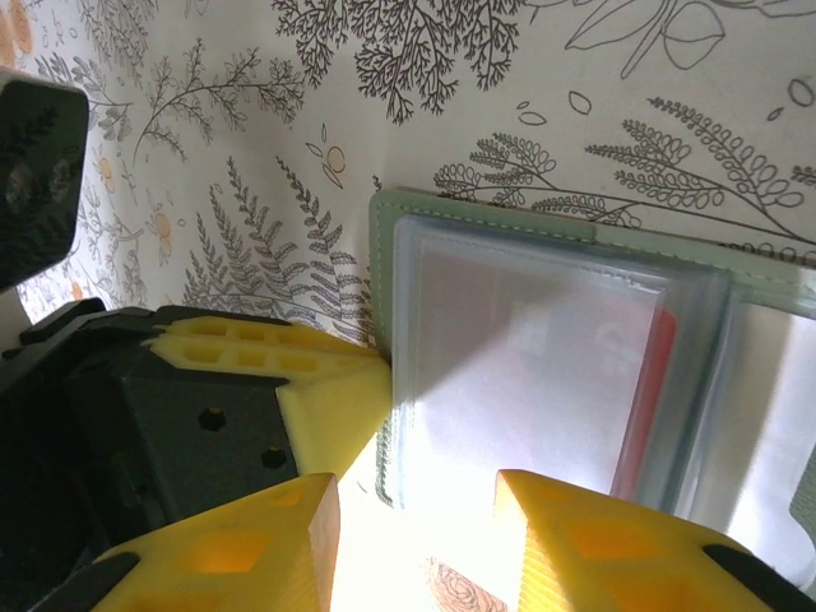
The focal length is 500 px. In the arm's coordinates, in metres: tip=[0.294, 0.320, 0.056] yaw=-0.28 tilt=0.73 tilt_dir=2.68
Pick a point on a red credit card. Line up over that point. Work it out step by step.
Red credit card: at (645, 388)
Where the gripper would land: (502, 428)
Error right in the image ≈ 0.030 m
Error up in the image ≈ 0.019 m
Image right, in the arm's axes = (cos(yaw), sin(yaw)) = (cos(-0.28), sin(-0.28)) = (0.961, -0.276)
Image up, in the arm's axes = (-sin(yaw), cos(yaw)) = (0.276, 0.961)
Move = error right × image right + error up × image up = 0.030 × (0.961, -0.276) + 0.019 × (0.276, 0.961) = (0.034, 0.010) m
Target = tip + move = (0.294, 0.320) + (0.034, 0.010) = (0.328, 0.330) m
Length of the move = √(0.034² + 0.010²) = 0.035 m
Already lined up (within 0.02 m)? 0.035 ≥ 0.02, so no
